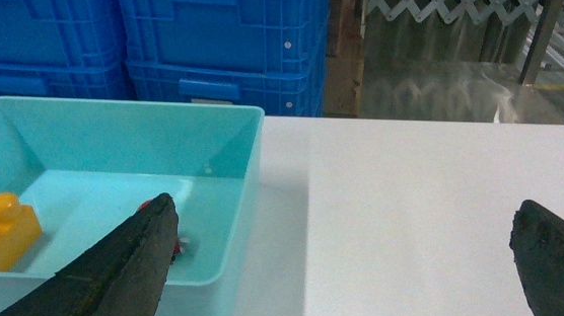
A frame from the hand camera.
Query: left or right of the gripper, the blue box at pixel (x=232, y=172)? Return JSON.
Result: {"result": "left"}
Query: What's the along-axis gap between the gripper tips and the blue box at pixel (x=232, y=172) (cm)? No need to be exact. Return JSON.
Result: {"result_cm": 32}
